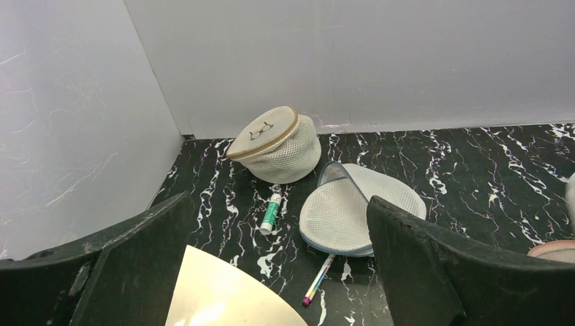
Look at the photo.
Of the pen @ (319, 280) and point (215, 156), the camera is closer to the pen @ (319, 280).
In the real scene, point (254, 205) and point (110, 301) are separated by 48.0 centimeters, point to point.
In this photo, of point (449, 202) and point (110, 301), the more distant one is point (449, 202).
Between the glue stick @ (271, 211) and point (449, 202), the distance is 31.2 centimeters.
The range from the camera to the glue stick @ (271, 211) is 52.0 centimeters.
